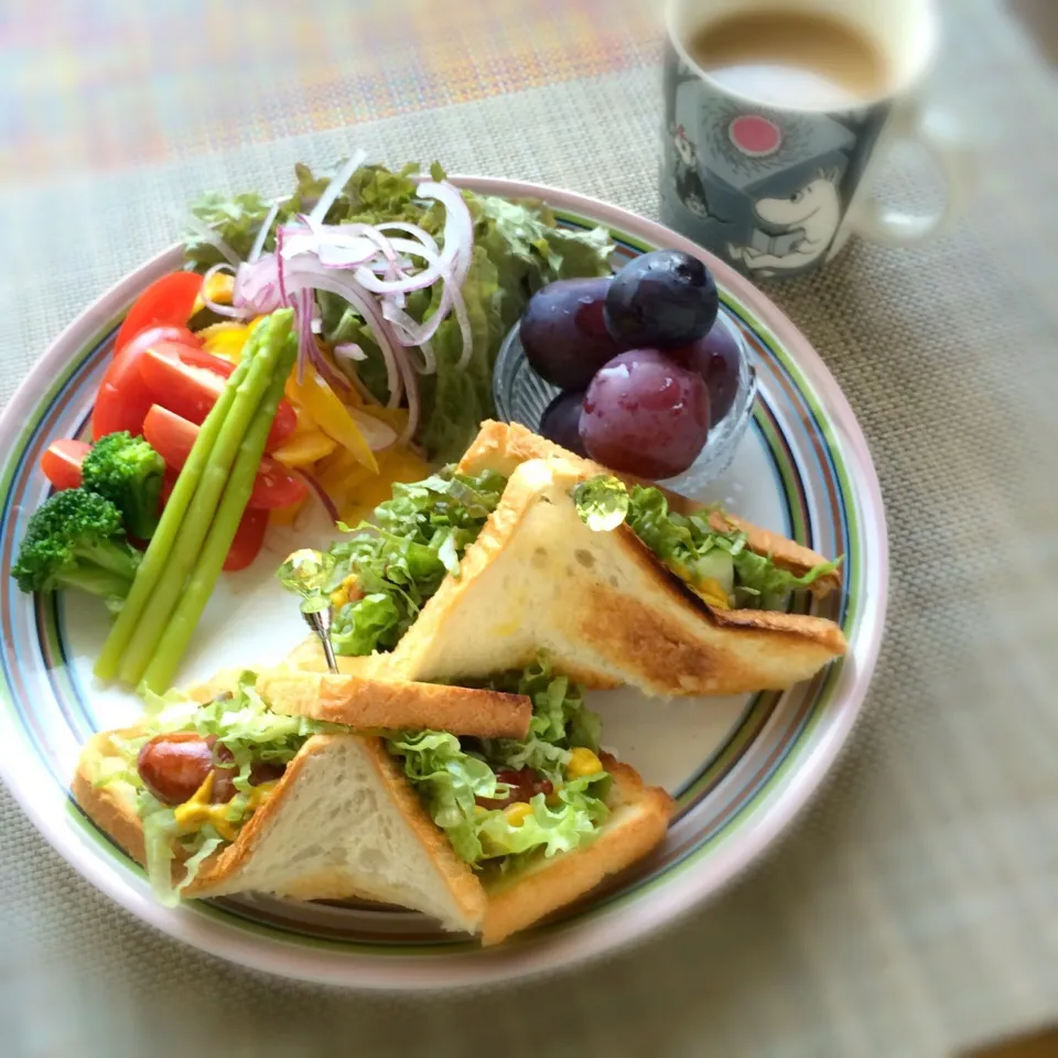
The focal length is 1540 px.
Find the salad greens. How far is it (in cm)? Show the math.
Pixel: (486, 284)
Endpoints: (192, 208), (608, 271)
Size in the image = sqrt((608 - 192)^2 + (271 - 208)^2) = 421 px
True size ≈ 13.3 cm
Depth = focal length * true size / size in the image = 1540 * 13.3 / 421 = 48.7 cm
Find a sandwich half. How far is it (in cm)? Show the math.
Pixel: (371, 802)
Endpoints: (72, 785), (667, 820)
Size in the image = sqrt((667 - 72)^2 + (820 - 785)^2) = 596 px
True size ≈ 15.1 cm
Depth = focal length * true size / size in the image = 1540 * 15.1 / 596 = 39.0 cm
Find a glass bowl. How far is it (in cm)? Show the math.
Pixel: (539, 393)
Endpoints: (493, 382), (748, 424)
Size in the image = sqrt((748 - 493)^2 + (424 - 382)^2) = 258 px
True size ≈ 7.9 cm
Depth = focal length * true size / size in the image = 1540 * 7.9 / 258 = 47.2 cm
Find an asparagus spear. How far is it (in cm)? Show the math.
Pixel: (207, 490)
Endpoints: (128, 682), (287, 309)
Size in the image = sqrt((287 - 128)^2 + (682 - 309)^2) = 405 px
True size ≈ 12.1 cm
Depth = focal length * true size / size in the image = 1540 * 12.1 / 405 = 46.0 cm
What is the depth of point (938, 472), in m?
0.440
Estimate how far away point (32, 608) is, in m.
0.449
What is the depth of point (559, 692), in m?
0.415
